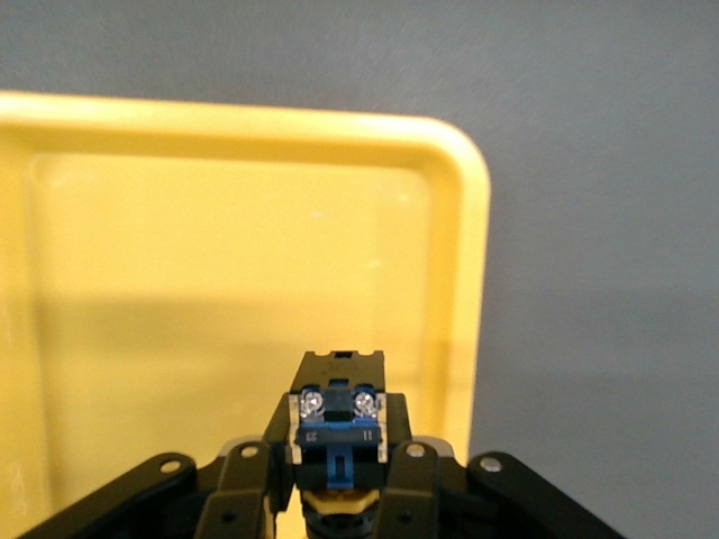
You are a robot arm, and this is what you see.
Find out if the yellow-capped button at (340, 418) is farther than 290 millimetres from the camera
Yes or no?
no
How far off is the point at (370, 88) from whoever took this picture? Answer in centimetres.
23.9 centimetres
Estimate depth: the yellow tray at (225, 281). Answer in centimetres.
24.5 centimetres
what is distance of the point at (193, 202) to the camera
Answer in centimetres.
23.7 centimetres
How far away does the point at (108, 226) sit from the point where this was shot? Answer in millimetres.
234 millimetres
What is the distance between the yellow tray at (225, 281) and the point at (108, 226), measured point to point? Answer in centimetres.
6.8 centimetres
